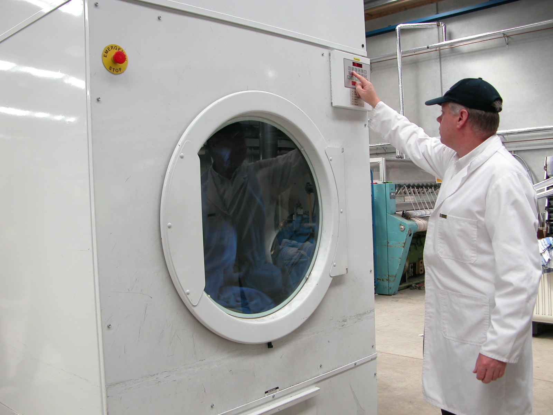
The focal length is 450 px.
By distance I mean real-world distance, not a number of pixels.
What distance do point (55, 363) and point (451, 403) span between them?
122 cm

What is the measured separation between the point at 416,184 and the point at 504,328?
4.21 m

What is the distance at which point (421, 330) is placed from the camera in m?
3.65

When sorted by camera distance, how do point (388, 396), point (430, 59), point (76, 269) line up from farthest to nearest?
point (430, 59)
point (388, 396)
point (76, 269)

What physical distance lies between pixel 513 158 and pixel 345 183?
555 millimetres

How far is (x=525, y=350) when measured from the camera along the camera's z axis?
1.41 m

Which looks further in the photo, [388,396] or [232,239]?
[388,396]

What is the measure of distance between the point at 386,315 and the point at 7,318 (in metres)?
3.31

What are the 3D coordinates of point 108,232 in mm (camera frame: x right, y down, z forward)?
(-389, 59, 1043)

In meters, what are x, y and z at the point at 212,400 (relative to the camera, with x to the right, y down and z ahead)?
(-0.18, 0.53, 1.25)

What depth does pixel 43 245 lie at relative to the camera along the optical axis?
124 centimetres

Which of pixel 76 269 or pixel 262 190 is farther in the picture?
pixel 262 190

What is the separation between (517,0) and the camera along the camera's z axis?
5.68 metres

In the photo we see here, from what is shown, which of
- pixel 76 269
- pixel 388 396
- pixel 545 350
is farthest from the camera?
pixel 545 350

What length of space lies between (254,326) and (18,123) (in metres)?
0.92

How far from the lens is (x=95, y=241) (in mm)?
1021

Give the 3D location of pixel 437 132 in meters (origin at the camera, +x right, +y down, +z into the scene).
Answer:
(2.22, -1.03, 6.21)

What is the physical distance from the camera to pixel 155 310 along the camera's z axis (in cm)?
112

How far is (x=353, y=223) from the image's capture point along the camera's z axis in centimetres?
165

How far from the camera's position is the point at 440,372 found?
4.96 feet

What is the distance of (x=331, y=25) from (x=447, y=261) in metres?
0.91

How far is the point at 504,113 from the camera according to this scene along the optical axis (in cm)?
583

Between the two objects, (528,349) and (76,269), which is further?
(528,349)
